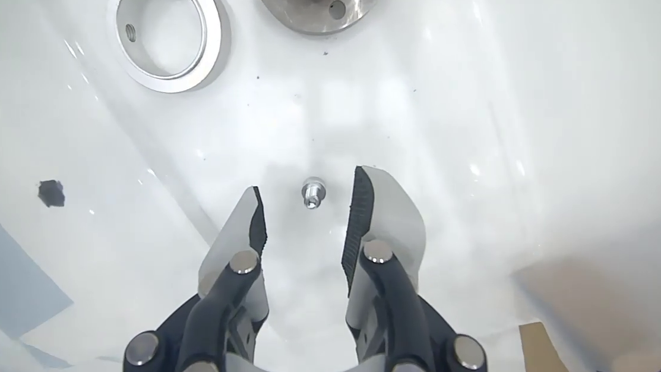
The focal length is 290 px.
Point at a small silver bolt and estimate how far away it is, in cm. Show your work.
Pixel: (313, 191)
Edge pixels: (310, 178), (317, 207)
Size in pixels = sqrt((317 - 310)**2 + (207 - 178)**2) = 30 px
Real size ~ 1.7 cm
Distance = focal length * real size / size in pixels = 290 * 1.7 / 30 = 16.4 cm
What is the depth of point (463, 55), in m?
0.136
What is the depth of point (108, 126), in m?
0.154
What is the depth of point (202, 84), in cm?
14.5
